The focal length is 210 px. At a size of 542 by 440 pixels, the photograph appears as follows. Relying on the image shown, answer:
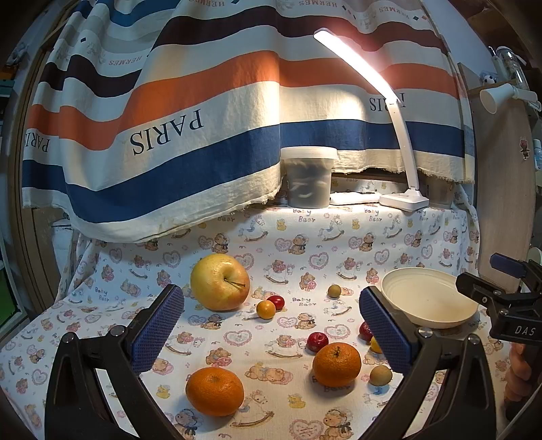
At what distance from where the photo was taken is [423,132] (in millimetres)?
316

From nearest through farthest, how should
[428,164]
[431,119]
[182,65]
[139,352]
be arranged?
[139,352]
[182,65]
[431,119]
[428,164]

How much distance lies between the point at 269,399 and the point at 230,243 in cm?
25.2

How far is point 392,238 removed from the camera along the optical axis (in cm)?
36.1

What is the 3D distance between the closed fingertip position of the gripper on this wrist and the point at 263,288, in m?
0.24

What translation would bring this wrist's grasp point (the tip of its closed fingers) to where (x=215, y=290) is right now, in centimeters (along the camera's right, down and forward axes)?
(-7.4, 5.3, 13.5)

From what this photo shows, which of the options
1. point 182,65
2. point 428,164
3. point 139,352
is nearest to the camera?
point 139,352

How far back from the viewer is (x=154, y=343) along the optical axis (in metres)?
0.07

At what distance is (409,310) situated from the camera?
0.25m

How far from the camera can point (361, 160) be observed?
1.292 feet

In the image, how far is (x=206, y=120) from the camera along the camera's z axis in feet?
0.92

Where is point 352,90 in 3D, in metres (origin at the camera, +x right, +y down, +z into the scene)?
(0.170, -0.279, 0.336)

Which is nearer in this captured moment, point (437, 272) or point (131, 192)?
point (131, 192)

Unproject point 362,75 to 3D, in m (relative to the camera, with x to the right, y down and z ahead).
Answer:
(0.162, -0.263, 0.268)

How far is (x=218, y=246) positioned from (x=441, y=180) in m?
0.52

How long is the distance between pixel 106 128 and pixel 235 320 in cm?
40.4

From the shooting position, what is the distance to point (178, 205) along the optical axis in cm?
28.9

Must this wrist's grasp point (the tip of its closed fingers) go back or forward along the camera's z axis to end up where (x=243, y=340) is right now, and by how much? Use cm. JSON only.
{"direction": "forward", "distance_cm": 10.7}

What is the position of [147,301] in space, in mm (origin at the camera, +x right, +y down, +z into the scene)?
(-219, 134, 308)

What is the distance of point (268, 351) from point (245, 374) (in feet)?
0.15

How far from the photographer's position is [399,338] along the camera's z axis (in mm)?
61

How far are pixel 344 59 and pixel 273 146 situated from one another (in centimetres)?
19.5

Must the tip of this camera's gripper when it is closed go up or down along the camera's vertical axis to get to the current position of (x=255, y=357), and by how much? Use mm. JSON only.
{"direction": "down", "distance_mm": 119}

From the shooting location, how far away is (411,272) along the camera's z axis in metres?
0.35

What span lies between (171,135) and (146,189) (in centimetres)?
9.3

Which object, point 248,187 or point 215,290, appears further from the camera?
point 248,187
